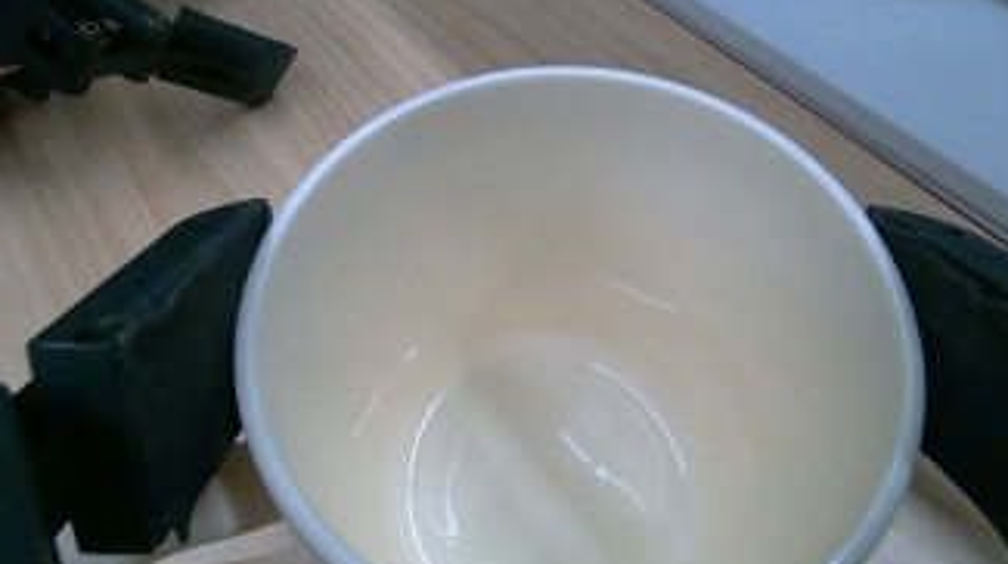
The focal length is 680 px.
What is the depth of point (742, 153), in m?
0.096
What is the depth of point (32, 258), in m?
0.201
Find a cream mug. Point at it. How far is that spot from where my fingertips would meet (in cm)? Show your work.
Where the fingertips would meet: pixel (560, 252), depth ≈ 11.2 cm
Cream mug: pixel (578, 376), depth ≈ 13.1 cm
Ahead = object depth − fingertip depth = 13.1 − 11.2 = 1.9 cm
Right of the fingertips ≈ 0.5 cm
Down from the fingertips ≈ 2.5 cm
Straight-line distance = √(ahead² + right² + down²) = √(1.9² + 0.5² + 2.5²) = 3.2 cm
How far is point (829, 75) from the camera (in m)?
0.215
